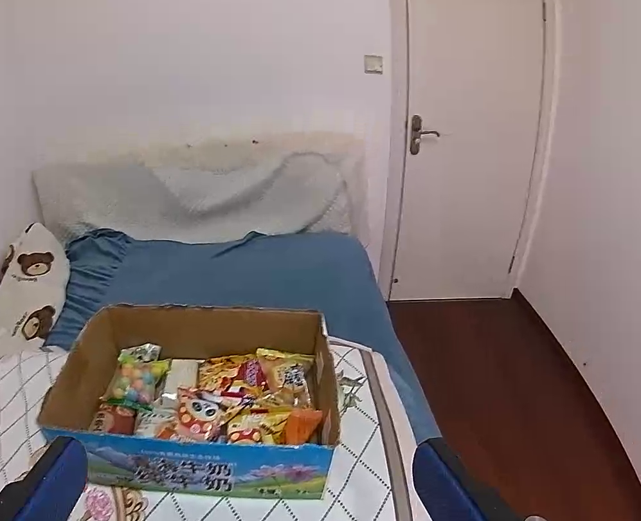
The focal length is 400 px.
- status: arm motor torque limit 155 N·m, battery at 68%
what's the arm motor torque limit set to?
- 155 N·m
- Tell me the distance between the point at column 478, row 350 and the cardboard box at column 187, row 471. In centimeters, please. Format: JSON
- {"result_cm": 167}
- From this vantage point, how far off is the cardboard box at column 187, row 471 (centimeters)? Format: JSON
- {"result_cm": 35}
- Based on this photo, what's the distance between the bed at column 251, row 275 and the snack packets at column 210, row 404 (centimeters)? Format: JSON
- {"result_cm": 102}
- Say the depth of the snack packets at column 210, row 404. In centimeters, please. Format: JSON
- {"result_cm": 42}
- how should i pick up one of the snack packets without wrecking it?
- grip it gently so it doesn't crush or burst
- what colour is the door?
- white
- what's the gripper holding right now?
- nothing, it's empty
